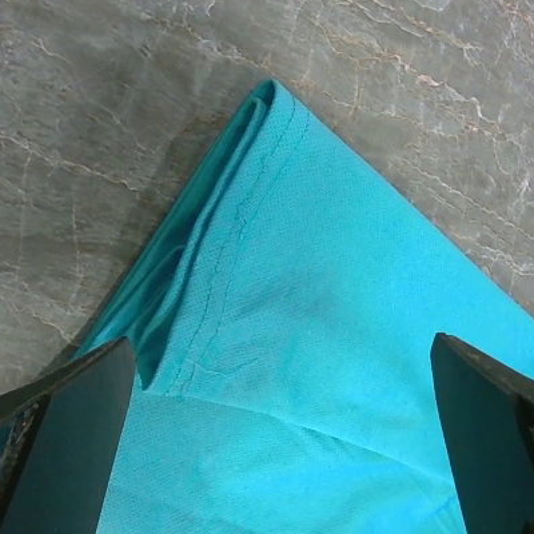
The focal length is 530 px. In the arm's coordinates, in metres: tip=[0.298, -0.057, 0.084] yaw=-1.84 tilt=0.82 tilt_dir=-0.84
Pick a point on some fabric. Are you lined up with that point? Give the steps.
Fabric: pixel (283, 306)
Spot straight below the gripper: (212, 310)
Error right in the picture ≈ 0.034 m
Error up in the picture ≈ -0.004 m
Picture right, in the arm's axes = (cos(yaw), sin(yaw)) = (cos(-1.84), sin(-1.84)) = (-0.266, -0.964)
Picture up, in the arm's axes = (-sin(yaw), cos(yaw)) = (0.964, -0.266)
Move = error right · picture right + error up · picture up = 0.034 · (-0.266, -0.964) + (-0.004) · (0.964, -0.266) = (-0.013, -0.032) m
Goal = tip + move = (0.298, -0.057) + (-0.013, -0.032) = (0.285, -0.089) m
Length of the move = √((-0.013)² + (-0.032)²) = 0.035 m
Lined up (within 0.02 m)? 0.035 ≥ 0.02, so no
